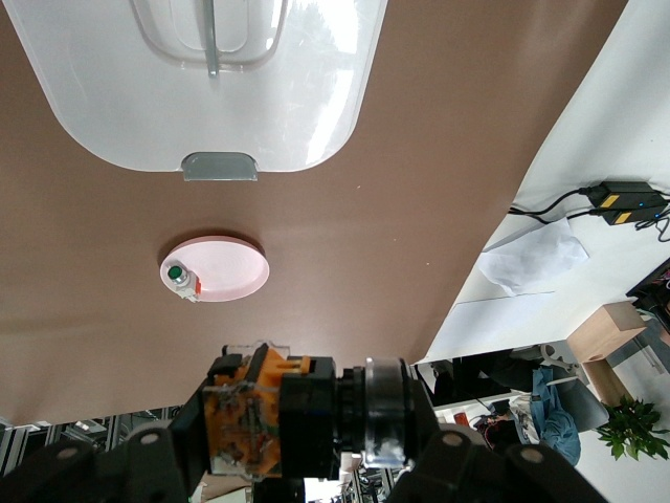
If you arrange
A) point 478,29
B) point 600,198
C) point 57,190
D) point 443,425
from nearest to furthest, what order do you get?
point 443,425 < point 478,29 < point 57,190 < point 600,198

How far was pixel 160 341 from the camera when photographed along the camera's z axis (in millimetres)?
902

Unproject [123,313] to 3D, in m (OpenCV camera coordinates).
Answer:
(-0.419, 0.113, 0.786)

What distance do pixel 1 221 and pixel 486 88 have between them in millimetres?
679

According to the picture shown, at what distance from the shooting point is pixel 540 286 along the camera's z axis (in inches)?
41.59

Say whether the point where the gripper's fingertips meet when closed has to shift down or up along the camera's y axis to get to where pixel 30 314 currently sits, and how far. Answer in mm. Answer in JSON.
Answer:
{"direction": "down", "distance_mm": 45}

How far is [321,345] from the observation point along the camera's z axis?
1.08 m

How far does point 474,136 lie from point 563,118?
14.6cm

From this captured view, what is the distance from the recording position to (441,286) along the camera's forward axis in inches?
37.17

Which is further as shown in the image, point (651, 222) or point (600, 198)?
point (651, 222)

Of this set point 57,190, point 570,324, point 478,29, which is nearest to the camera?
point 478,29

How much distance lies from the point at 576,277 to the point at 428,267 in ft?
1.53

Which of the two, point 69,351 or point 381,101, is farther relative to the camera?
point 69,351

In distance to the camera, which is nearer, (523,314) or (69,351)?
(69,351)

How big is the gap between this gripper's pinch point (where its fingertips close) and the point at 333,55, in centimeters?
25.1

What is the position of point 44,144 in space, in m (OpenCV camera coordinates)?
(-0.346, -0.132, 0.473)

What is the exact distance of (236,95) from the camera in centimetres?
31.0

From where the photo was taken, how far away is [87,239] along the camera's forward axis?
2.002 feet

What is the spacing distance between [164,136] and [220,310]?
57.3 cm

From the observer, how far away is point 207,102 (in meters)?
0.31

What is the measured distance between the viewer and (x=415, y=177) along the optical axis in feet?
2.09

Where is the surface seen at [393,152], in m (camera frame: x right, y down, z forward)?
(0.080, -0.150, 0.588)

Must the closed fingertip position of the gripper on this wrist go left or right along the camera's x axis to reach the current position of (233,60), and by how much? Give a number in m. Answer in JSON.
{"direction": "left", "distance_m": 0.065}

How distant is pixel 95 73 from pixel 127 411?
118.9 centimetres

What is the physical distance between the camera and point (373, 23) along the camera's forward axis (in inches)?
11.29

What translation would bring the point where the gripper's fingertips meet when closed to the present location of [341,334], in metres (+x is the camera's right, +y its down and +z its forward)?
(0.020, 0.142, 0.887)

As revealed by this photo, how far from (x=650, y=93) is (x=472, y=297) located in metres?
0.56
